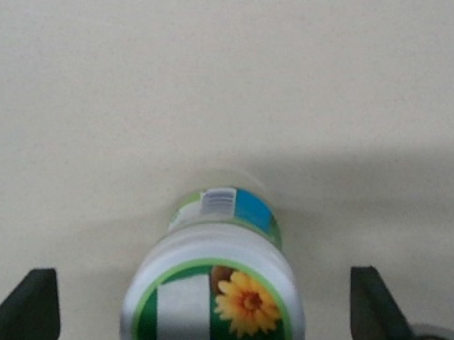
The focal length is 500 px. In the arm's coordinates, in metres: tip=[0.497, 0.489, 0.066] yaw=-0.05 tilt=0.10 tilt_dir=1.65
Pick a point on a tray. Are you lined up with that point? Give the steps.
Tray: at (390, 37)
Going straight down, the gripper lands at: (206, 272)
Offset right in the picture ≈ 0.078 m
Offset up in the picture ≈ 0.078 m
Picture right, in the arm's axes = (cos(yaw), sin(yaw)) = (cos(-0.05), sin(-0.05)) = (0.999, -0.050)
Picture up, in the arm's axes = (-sin(yaw), cos(yaw)) = (0.050, 0.999)
Move = offset right · picture right + offset up · picture up = 0.078 · (0.999, -0.050) + 0.078 · (0.050, 0.999) = (0.082, 0.074) m
New position = tip + move = (0.497, 0.489) + (0.082, 0.074) = (0.579, 0.563) m
Distance to move = √(0.082² + 0.074²) = 0.110 m
Lined up (within 0.02 m)? 0.110 ≥ 0.02, so no
